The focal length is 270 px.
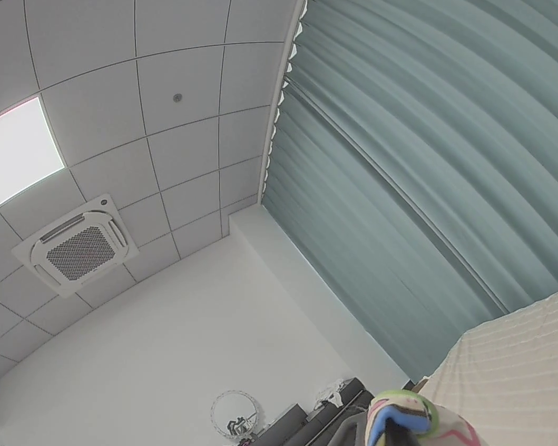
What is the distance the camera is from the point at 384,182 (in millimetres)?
1848

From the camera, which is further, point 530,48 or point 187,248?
point 187,248

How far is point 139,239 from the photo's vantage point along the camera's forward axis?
2838mm

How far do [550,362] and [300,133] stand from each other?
2426 millimetres

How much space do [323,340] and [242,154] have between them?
2169 millimetres

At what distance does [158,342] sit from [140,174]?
5.906 feet

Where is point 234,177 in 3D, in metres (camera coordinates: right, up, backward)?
(-0.491, 0.491, -3.089)

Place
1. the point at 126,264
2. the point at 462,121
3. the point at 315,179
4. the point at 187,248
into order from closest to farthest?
the point at 462,121 < the point at 315,179 < the point at 126,264 < the point at 187,248

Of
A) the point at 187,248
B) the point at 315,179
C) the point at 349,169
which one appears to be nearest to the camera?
the point at 349,169

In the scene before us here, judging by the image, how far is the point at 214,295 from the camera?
3254 mm

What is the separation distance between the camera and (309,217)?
9.391ft

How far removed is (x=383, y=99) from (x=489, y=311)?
5.189 ft

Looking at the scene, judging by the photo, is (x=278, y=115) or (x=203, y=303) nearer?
(x=278, y=115)

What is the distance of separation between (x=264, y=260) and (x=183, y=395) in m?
1.739

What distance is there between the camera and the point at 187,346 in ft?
9.492

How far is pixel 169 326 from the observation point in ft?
9.894

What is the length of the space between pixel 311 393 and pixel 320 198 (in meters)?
2.047

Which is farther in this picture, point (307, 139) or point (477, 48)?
point (307, 139)

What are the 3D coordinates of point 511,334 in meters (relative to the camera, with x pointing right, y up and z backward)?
(1.081, -0.503, -0.897)

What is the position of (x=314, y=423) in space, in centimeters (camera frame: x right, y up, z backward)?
(22.7, -186.9, -214.6)

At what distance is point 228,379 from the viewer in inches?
105.78

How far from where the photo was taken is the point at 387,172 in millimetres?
1788

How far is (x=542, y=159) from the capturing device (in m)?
0.906
